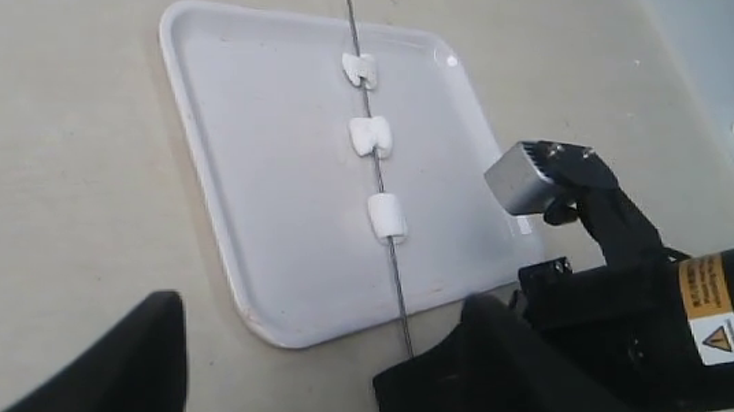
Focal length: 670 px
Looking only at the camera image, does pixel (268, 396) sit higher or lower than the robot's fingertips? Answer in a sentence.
In the camera image, pixel (268, 396) appears lower than the robot's fingertips.
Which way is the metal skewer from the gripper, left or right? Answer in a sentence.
In this image, the metal skewer sits on the gripper's right.
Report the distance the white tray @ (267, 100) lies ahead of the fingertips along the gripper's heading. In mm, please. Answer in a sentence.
Looking down the gripper's axis, the fingertips are behind the white tray by 270 mm.
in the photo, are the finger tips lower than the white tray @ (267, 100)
Yes.
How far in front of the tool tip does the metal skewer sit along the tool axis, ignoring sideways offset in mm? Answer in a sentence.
Depth-wise, along the approach, the metal skewer lies in front of the fingers by 330 mm.
